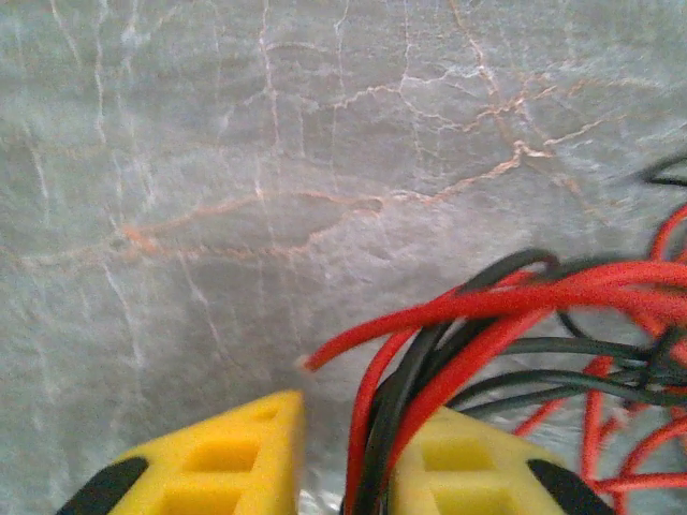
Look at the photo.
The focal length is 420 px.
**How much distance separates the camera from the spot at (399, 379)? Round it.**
6cm

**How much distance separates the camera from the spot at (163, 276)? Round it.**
11cm

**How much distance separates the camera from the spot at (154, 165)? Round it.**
11cm

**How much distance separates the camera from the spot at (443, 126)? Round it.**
14cm

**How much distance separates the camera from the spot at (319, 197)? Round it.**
13cm

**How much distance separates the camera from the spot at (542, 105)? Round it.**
15cm

